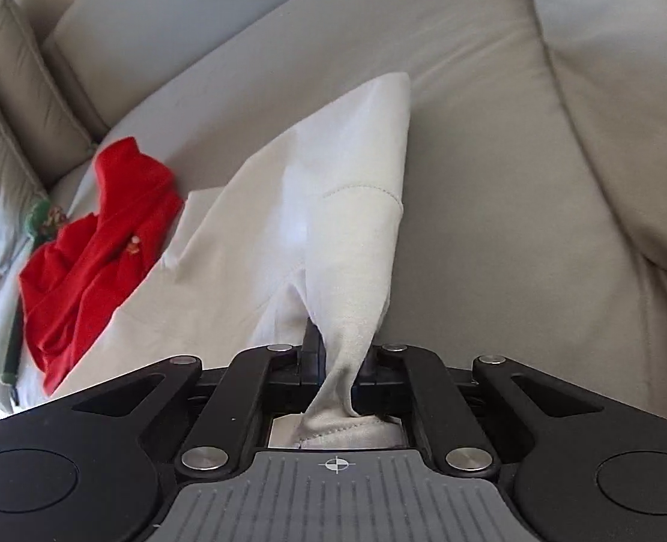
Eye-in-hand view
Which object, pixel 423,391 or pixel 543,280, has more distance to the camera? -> pixel 543,280
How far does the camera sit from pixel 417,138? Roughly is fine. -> 0.27 metres
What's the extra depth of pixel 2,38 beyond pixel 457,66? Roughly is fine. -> 0.38 metres
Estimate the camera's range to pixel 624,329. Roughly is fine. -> 0.15 metres
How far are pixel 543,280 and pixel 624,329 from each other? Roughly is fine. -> 0.04 metres
